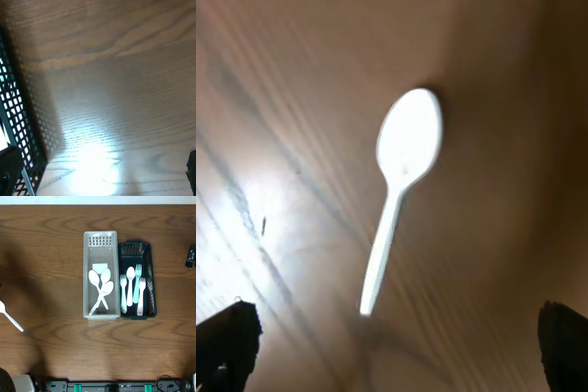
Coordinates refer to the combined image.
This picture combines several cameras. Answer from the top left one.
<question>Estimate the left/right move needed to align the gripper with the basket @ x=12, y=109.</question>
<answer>From here, 13.0 cm to the left.</answer>
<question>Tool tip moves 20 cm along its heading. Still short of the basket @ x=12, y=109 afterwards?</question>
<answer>no</answer>
